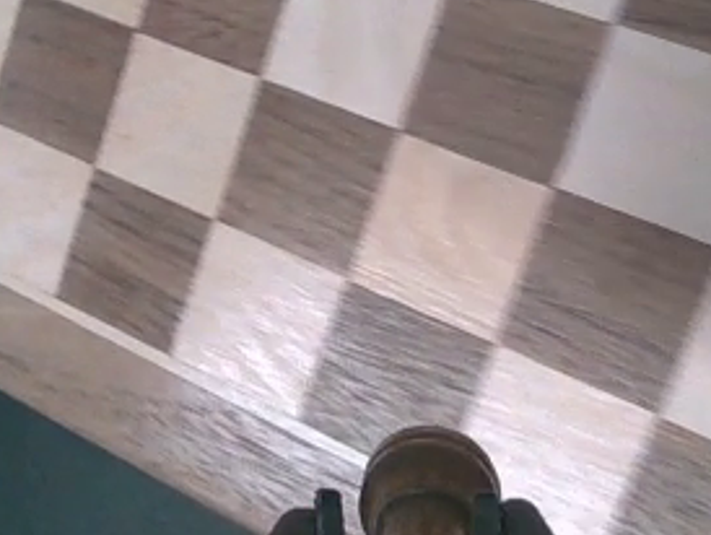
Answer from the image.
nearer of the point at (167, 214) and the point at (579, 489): point at (579, 489)
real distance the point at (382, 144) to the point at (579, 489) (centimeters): 7.1
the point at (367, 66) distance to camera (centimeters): 18.9
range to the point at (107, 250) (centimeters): 21.5
